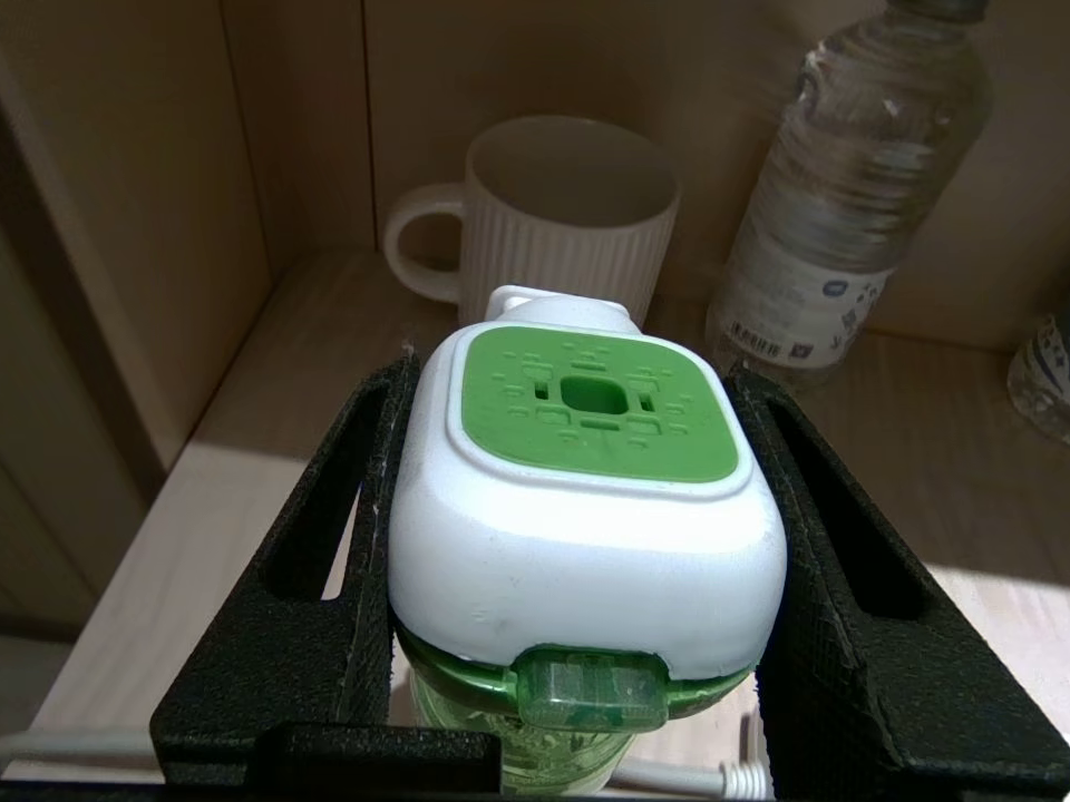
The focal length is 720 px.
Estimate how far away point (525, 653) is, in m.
0.083
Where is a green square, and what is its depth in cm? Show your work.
Pixel: (583, 402)
Edge pixels: (462, 388), (726, 420)
Apparent span = sqrt((726 - 462)^2 + (420 - 388)^2) = 266 px
Physical span ≈ 3.5 cm
Distance from the camera = focal length * physical span / apparent span = 720 * 3.5 / 266 = 9.5 cm
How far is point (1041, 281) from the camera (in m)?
0.353
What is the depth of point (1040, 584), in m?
0.290
